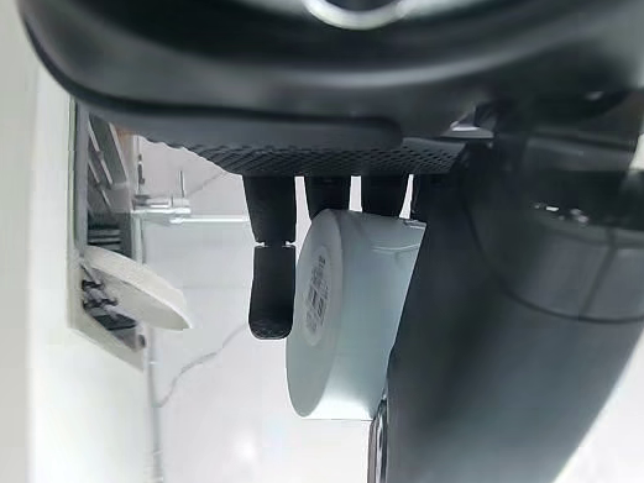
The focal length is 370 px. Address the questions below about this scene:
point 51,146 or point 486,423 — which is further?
point 51,146

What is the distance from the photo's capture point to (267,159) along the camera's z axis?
4.03 inches

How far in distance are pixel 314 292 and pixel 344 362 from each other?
3.0 cm

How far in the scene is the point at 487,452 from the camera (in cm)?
6.8

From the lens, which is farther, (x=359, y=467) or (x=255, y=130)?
(x=359, y=467)

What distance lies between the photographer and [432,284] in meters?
0.073

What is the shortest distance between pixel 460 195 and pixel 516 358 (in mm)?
30

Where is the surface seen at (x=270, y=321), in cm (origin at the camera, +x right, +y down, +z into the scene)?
(-1.9, 3.0, 14.4)

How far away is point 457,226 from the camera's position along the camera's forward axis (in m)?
0.066

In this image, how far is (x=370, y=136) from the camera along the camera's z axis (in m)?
0.064

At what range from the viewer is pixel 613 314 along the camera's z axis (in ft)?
0.181

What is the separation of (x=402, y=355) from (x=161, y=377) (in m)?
0.764

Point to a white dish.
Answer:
[131,293]

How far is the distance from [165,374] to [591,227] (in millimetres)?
808

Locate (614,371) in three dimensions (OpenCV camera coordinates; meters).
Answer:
(0.051, 0.023, 0.060)

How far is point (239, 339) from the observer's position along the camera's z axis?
795 millimetres

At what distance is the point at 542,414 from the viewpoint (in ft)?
0.207

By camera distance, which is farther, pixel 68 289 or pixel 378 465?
pixel 68 289
